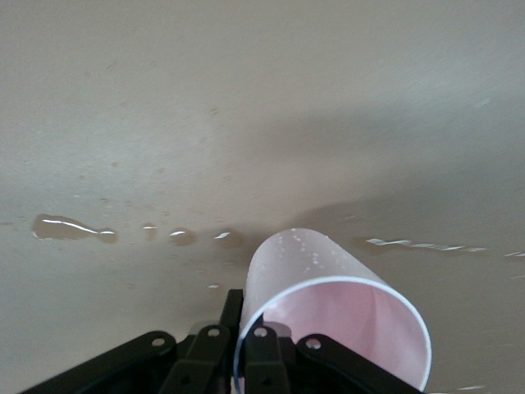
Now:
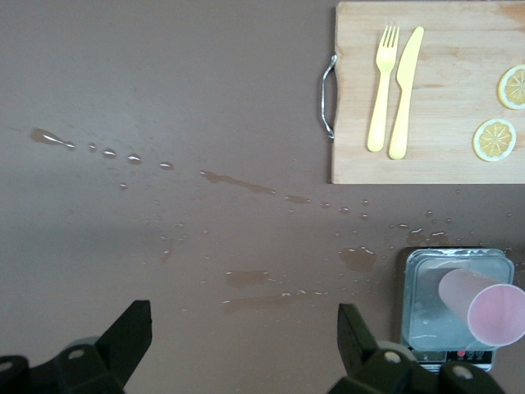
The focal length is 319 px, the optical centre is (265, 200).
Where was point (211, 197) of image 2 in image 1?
hidden
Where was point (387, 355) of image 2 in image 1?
on the gripper
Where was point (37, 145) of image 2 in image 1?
[53, 244]
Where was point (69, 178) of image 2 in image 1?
[117, 291]
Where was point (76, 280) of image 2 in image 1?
out of view
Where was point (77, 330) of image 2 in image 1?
out of view
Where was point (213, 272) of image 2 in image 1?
out of view
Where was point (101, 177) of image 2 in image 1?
[173, 280]
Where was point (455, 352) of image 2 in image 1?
out of view
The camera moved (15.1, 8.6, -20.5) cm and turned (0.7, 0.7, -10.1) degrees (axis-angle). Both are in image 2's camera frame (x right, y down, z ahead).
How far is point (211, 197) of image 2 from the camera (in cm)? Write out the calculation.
Match in image 1: hidden, so can't triangulate
Depth by eye ≈ 46.5 cm
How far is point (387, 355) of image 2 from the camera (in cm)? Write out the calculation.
Match in image 1: it moves with the camera, so can't triangulate
Depth by eye ≈ 10.5 cm
